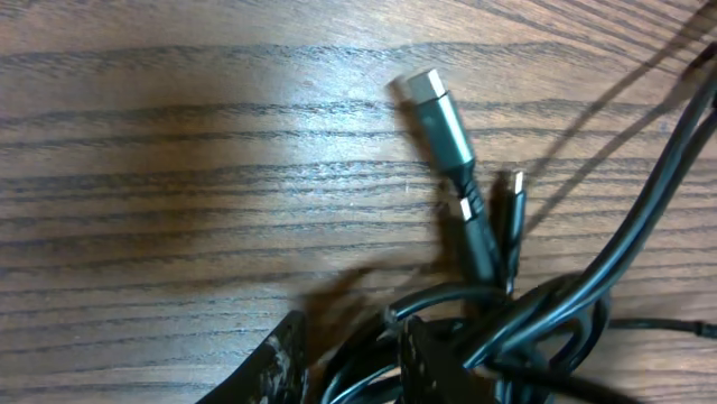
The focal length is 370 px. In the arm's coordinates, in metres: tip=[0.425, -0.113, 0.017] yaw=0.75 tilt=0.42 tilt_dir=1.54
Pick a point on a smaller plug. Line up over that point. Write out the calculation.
Smaller plug: at (514, 211)
Spot straight below the gripper: (334, 295)
Error right in the image ≈ 0.064 m
Error up in the image ≈ 0.025 m
Image right, in the arm's axes = (cos(yaw), sin(yaw)) = (cos(0.75), sin(0.75)) = (0.732, 0.682)
Image up, in the arm's axes = (-sin(yaw), cos(yaw)) = (-0.682, 0.732)
Move = error right × image right + error up × image up = 0.064 × (0.732, 0.682) + 0.025 × (-0.682, 0.732) = (0.030, 0.062) m
Target = tip + move = (0.425, -0.113) + (0.030, 0.062) = (0.455, -0.051) m
Length of the move = √(0.030² + 0.062²) = 0.069 m
Lined up before moving (within 0.02 m)? 0.069 ≥ 0.02, so no
